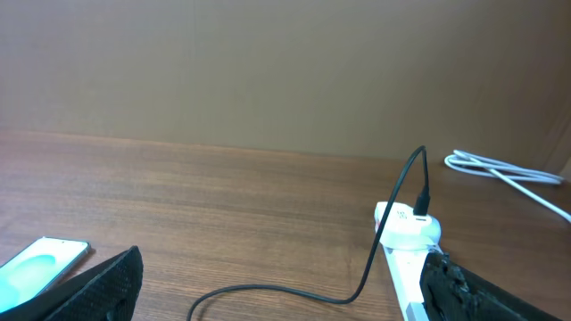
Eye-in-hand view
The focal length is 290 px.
Lining my fingers up with the phone takes a sideways move of 262 mm to the left.
Along where the gripper points, the separation between its tips and the phone is 169 mm.
